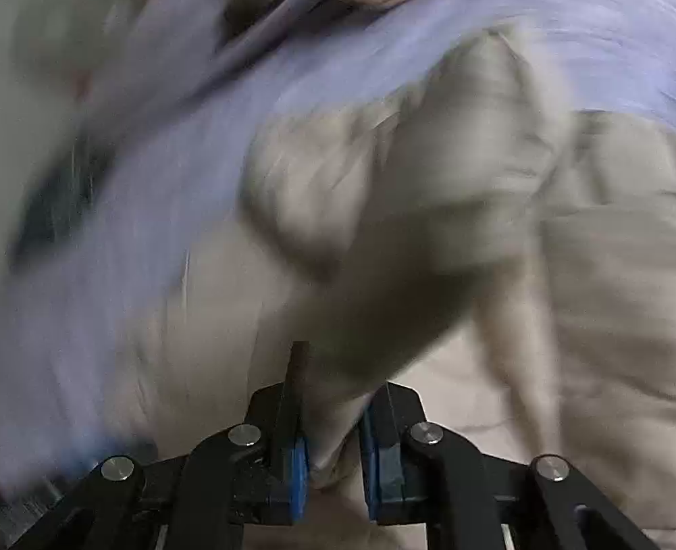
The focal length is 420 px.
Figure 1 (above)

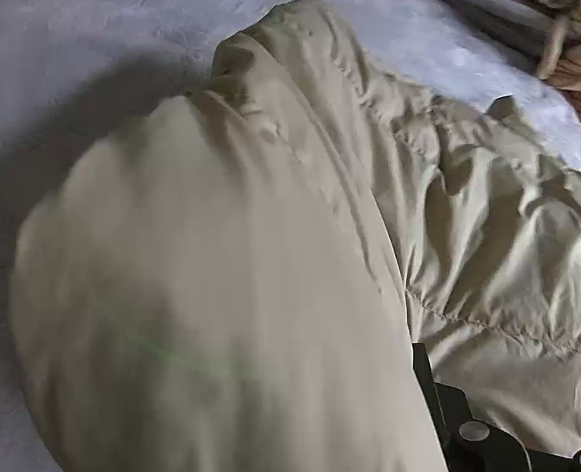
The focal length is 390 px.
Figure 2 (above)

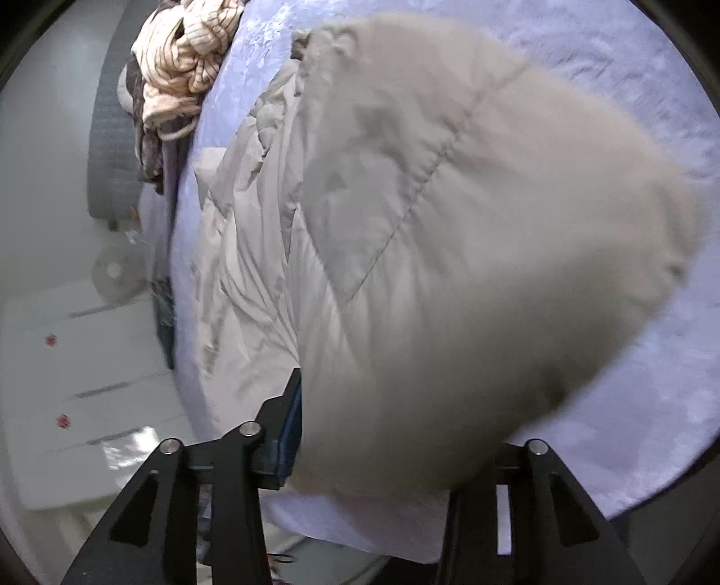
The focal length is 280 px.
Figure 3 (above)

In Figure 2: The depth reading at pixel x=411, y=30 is 37 centimetres.
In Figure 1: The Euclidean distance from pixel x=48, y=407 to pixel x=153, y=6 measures 128 centimetres.
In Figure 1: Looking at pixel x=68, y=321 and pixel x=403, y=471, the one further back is pixel x=68, y=321.
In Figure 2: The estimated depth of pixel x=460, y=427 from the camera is 7 centimetres.
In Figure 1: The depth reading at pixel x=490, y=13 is 31 centimetres.
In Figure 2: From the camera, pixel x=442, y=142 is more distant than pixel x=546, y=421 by 7 centimetres.
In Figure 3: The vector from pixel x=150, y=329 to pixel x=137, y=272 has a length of 49 centimetres.
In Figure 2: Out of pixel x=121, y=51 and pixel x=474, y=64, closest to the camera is pixel x=121, y=51.
